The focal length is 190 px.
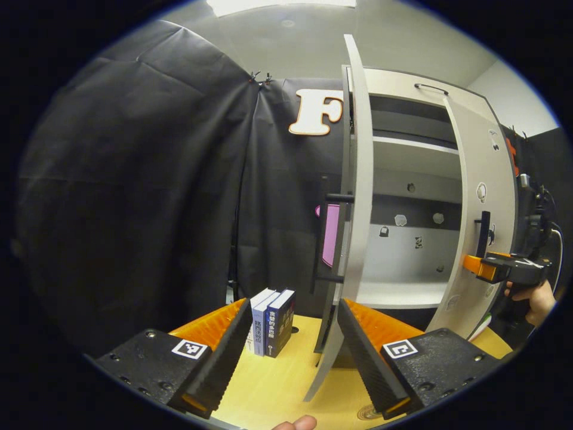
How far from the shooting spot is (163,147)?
0.414 m

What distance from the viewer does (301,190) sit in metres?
0.786

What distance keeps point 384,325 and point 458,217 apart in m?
0.754

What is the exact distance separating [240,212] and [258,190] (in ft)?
0.430

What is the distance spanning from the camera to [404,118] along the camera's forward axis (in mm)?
472

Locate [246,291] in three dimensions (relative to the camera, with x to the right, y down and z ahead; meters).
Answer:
(-0.187, 0.393, 0.795)

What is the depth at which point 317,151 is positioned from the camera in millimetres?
760

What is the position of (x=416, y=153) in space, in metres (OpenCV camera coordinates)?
(0.356, -0.195, 0.413)

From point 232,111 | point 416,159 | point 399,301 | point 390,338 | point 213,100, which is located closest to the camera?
point 390,338

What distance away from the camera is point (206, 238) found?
665mm

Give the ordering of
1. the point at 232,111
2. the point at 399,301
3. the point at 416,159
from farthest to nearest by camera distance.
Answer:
the point at 232,111 → the point at 416,159 → the point at 399,301

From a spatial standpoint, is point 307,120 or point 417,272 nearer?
point 417,272

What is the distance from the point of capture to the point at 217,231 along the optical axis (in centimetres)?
69.6

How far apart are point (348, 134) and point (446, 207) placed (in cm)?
52.7

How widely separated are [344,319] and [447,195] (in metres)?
0.739

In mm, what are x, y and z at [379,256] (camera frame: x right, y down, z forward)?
(337, 170, 616)

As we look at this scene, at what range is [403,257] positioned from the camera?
1.936ft

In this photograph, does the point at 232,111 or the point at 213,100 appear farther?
the point at 232,111

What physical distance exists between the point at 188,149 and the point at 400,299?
2.549ft

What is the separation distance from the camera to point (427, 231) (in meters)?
0.564

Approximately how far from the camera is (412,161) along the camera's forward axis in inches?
18.96

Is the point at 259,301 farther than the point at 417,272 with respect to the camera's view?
No

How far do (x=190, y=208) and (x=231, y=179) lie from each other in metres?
0.220
